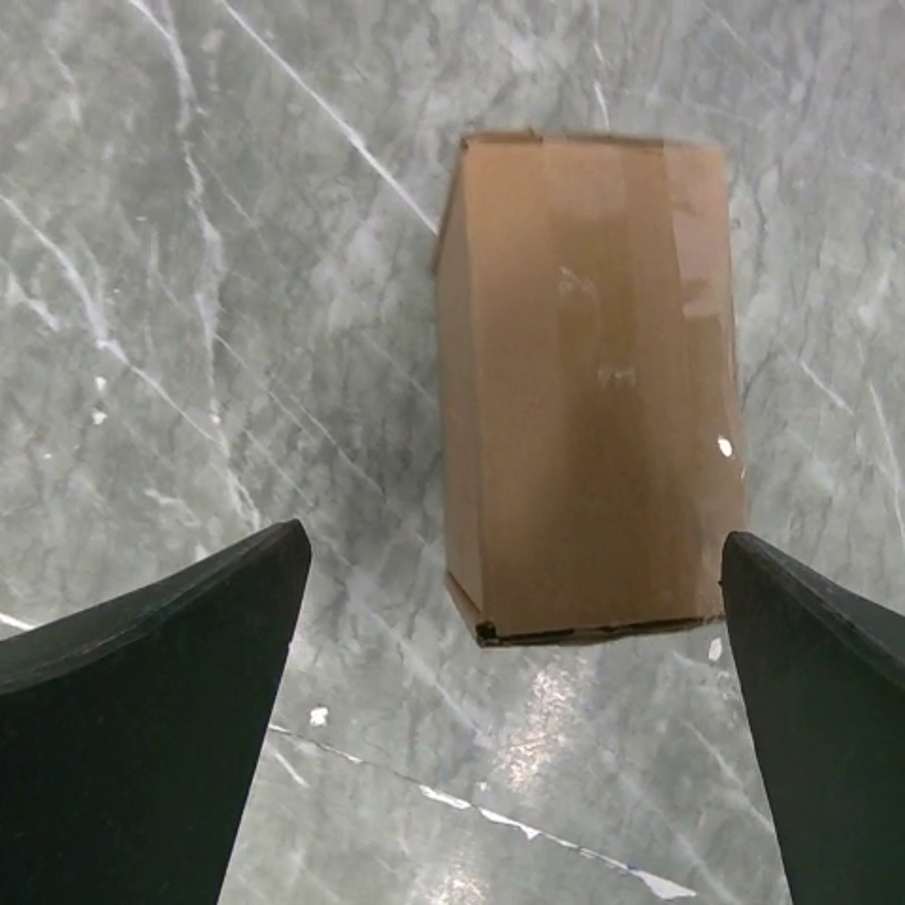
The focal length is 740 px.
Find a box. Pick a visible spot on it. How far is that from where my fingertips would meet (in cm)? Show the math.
Where the fingertips would meet: pixel (511, 545), depth: about 14.9 cm
Box: pixel (594, 451), depth: about 16.0 cm
Ahead = object depth - fingertip depth = 16.0 - 14.9 = 1.1 cm
Right of the fingertips: about 1.8 cm
Down from the fingertips: about -1.9 cm
Total distance = sqrt(ahead^2 + right^2 + down^2) = sqrt(1.1^2 + 1.8^2 + (-1.9)^2) = 2.8 cm
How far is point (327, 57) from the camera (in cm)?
25.4
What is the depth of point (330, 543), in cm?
24.9
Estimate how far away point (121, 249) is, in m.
0.24
